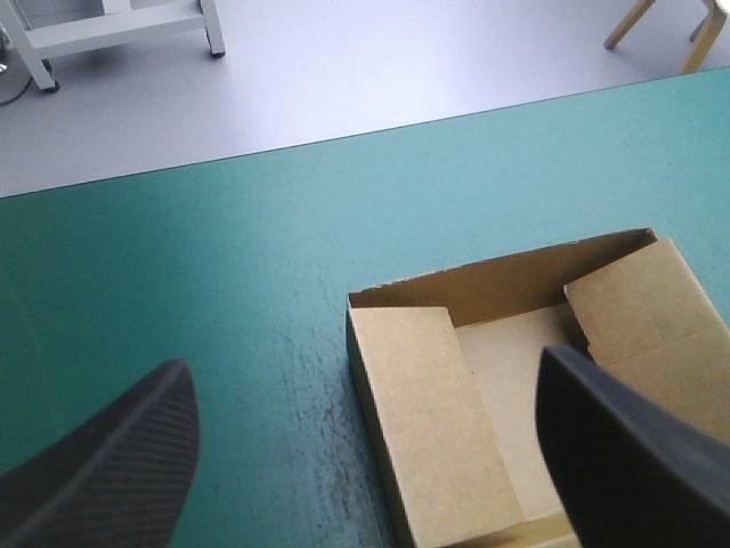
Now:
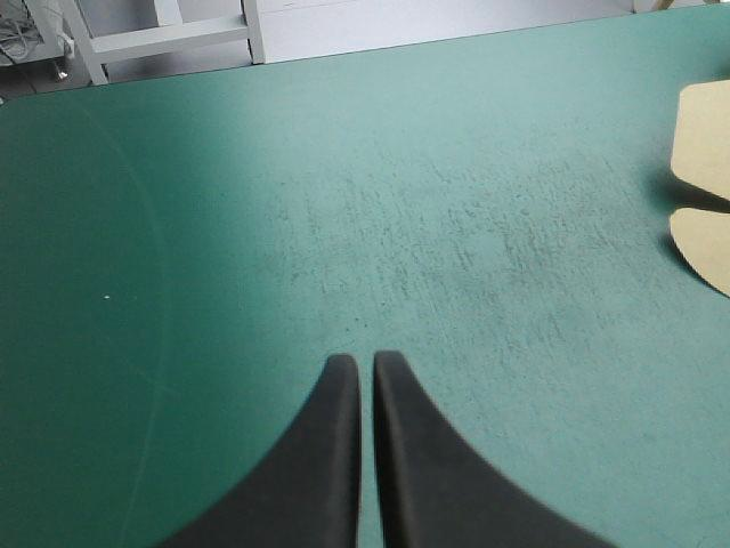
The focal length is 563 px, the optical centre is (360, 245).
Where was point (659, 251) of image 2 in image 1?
hidden
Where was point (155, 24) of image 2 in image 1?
[101, 11]
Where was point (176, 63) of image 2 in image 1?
[130, 53]
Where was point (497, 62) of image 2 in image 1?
[460, 161]
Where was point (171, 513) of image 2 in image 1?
out of view
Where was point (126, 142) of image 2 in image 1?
[26, 284]
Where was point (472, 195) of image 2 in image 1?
hidden
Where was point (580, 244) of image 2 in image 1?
hidden
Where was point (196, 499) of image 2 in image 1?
out of view
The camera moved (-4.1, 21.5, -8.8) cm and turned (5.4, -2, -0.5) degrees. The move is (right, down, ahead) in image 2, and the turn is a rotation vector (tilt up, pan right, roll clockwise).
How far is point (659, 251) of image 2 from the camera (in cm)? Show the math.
Same point in image 1: hidden, so can't triangulate
Depth: about 56.7 cm
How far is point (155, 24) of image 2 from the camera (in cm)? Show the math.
Same point in image 1: (101, 11)
Lens distortion: small
With the camera's turn undone = (101, 11) rotated by (-5.4, 2, 0.5) degrees = (134, 72)
Disparity in y = 72 - 24 = 48 px
Pixels from centre = 72 - 245 = -173 px
Depth = (focal length * move down - pixels from centre * move ahead) / disparity = (563 * 21.5 - (-173) * (-8.8)) / 48 = (12104.5 - 1522.4) / 48 = 10582.1 / 48 = 220.5 cm
